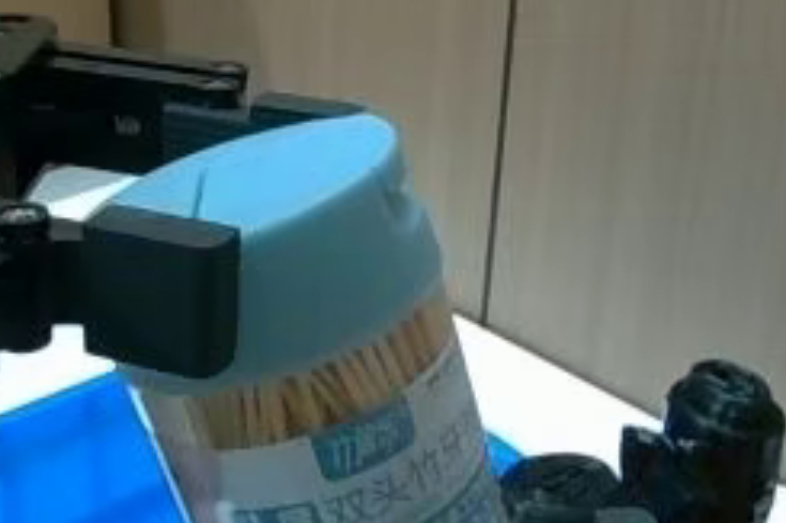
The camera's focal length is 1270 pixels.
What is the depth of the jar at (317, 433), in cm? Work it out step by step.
Actual span ≈ 4.5 cm
Opposite edges: (169, 471), (474, 394)
Span in the image = √((474 - 169)² + (471 - 394)²) = 315 px
Depth = focal length · actual span / span in the image = 1270 · 4.5 / 315 = 18.1 cm
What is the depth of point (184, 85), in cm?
21.1
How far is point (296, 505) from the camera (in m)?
0.17
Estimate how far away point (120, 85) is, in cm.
21.4
